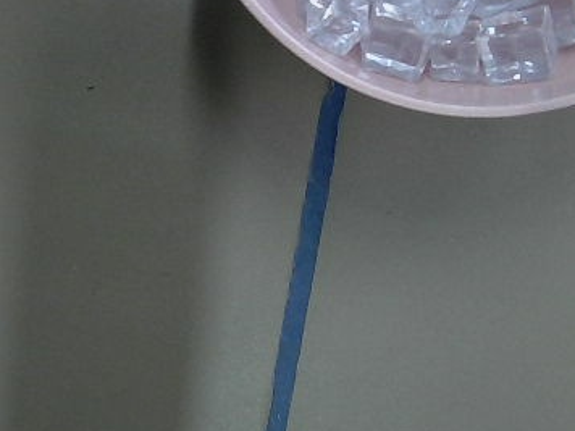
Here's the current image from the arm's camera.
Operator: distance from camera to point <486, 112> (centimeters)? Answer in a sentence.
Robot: The camera is separated from point <486, 112> by 24.1 cm.
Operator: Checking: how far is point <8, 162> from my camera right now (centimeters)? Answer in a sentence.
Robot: The z-distance from the camera to point <8, 162> is 34.4 cm.
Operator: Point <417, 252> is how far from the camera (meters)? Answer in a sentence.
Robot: In camera coordinates, point <417, 252> has a depth of 0.345 m.
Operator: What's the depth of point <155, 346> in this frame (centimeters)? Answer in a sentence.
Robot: Relative to the camera, point <155, 346> sits at a depth of 35.4 cm.
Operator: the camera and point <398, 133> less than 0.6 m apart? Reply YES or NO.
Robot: YES
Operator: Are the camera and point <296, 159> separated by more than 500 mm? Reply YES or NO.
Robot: NO
